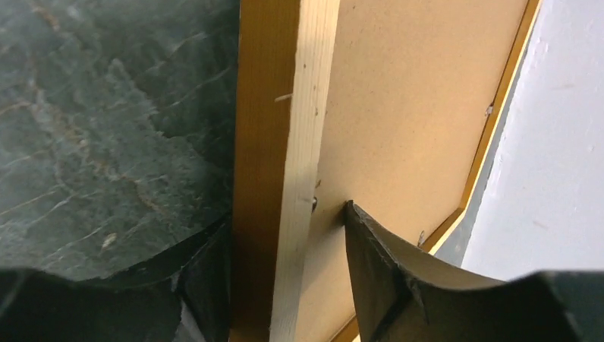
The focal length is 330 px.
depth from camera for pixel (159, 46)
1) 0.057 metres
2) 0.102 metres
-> 2)
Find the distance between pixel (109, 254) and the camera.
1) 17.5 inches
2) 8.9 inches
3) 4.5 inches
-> 3)
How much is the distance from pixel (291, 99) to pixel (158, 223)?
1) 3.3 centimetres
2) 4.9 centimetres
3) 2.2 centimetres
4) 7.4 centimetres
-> 4)
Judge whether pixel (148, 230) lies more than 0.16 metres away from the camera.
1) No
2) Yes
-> 1)
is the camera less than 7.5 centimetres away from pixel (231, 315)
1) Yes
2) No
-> 2)
